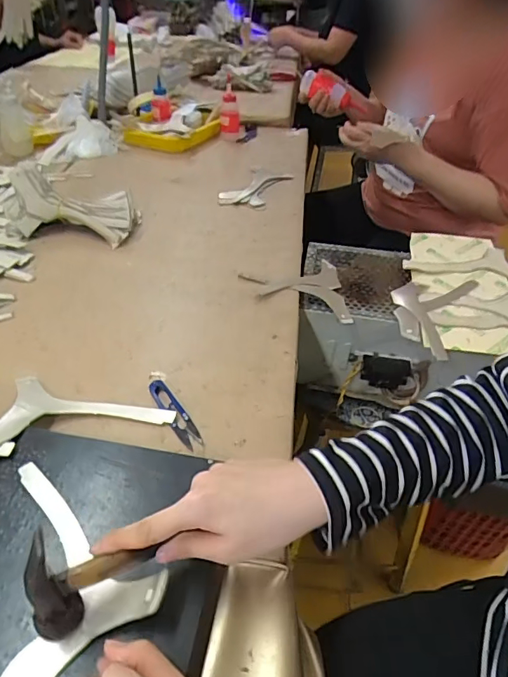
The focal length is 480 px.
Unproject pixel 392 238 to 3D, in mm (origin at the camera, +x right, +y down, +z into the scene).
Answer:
(367, -265, 1259)

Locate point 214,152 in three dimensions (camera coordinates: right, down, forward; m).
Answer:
(-0.095, -0.453, 1.156)

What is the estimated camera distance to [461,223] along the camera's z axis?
3.363ft

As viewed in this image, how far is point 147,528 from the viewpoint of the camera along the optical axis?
334 millimetres

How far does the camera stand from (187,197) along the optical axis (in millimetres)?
1030

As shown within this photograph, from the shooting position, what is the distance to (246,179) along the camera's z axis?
42.26 inches

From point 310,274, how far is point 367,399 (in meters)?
0.225

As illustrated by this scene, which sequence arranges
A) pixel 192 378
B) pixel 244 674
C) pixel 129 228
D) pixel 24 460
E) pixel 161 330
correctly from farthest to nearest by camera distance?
pixel 129 228 > pixel 161 330 > pixel 192 378 > pixel 24 460 > pixel 244 674

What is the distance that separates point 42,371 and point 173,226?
0.380 m

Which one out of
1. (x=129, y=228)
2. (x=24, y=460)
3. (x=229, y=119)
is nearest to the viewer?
(x=24, y=460)

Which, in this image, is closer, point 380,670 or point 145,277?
point 380,670

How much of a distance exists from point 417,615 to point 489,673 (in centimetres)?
9.4

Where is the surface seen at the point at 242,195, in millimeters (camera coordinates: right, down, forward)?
(-24, -287, 956)

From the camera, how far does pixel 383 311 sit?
28.06 inches

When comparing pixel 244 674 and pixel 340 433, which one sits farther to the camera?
pixel 340 433

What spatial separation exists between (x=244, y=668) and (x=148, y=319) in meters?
0.425

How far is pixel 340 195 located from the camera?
130.1 cm

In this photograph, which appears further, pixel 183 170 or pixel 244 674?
pixel 183 170

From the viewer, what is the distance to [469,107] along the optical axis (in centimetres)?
86.8

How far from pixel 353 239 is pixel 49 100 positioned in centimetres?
91.8

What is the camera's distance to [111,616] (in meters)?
0.337

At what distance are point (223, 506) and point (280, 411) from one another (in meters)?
0.209

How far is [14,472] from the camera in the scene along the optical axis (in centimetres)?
43.3
